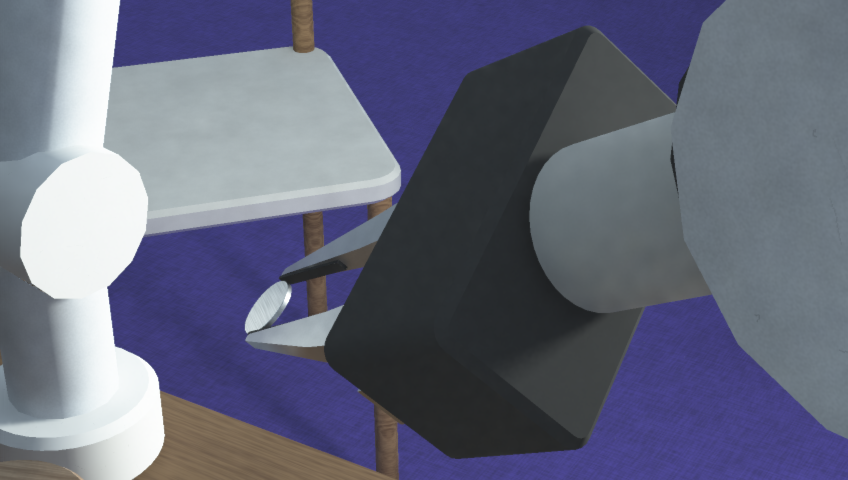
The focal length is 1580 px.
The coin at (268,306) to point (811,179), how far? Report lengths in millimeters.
About 314mm.
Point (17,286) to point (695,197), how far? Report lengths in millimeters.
About 409mm.
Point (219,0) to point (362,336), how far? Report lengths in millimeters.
About 3190mm.
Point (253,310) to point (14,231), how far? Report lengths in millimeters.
About 109mm.
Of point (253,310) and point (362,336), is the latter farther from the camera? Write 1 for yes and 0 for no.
0
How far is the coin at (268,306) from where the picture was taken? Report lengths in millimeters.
Maybe 582mm.
